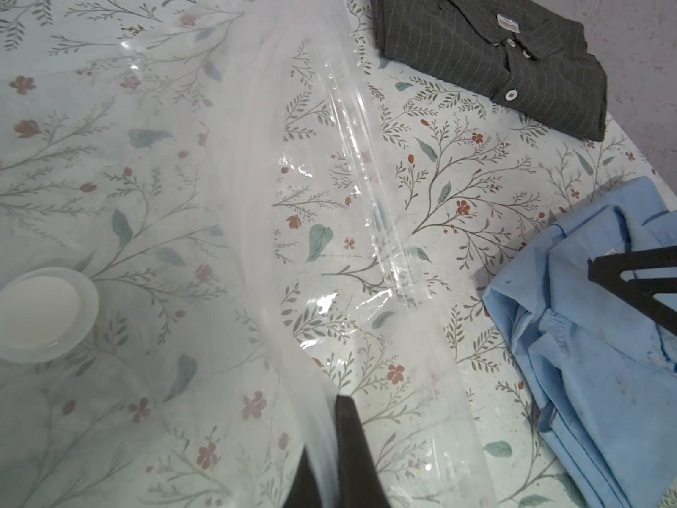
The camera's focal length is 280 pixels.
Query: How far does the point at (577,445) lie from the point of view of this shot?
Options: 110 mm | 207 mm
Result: 207 mm
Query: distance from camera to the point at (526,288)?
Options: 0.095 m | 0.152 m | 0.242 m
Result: 0.242 m
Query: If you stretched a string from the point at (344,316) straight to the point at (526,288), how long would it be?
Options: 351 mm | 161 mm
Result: 161 mm
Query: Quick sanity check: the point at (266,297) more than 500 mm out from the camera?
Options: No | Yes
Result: No
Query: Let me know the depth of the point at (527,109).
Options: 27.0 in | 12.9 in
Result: 12.9 in
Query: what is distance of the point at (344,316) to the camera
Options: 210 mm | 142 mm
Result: 210 mm
